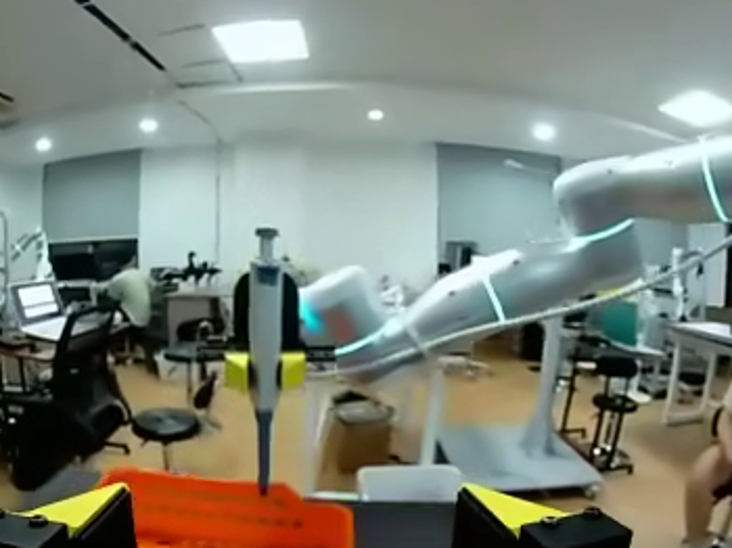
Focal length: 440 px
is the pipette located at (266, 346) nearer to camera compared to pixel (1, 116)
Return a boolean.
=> true
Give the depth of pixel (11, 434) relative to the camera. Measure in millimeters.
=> 1230 millimeters
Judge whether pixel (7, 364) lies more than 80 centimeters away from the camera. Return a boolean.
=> true
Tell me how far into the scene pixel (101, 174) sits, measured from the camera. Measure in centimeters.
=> 480.4 centimeters
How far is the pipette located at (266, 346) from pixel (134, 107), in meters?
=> 4.106 meters
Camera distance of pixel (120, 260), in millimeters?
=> 4941 millimeters
